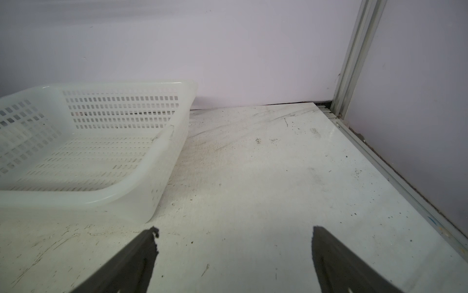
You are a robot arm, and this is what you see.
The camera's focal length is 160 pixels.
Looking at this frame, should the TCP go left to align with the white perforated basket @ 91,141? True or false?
True
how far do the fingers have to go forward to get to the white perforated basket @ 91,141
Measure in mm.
Approximately 257 millimetres
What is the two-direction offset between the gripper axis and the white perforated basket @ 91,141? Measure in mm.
Left by 308 millimetres, down by 68 millimetres
